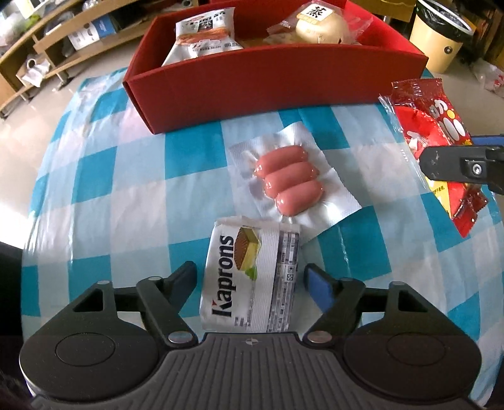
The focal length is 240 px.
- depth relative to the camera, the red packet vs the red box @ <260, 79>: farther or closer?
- closer
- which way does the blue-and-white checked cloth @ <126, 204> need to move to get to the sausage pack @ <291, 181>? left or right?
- right
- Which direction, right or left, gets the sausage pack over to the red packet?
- right
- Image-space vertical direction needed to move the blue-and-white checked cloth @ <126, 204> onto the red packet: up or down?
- up
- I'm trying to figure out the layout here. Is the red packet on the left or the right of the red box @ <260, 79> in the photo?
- right
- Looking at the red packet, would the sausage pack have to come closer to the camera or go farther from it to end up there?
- closer
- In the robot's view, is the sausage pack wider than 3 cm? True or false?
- true
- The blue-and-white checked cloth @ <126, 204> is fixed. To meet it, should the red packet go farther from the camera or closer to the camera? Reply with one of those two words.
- farther
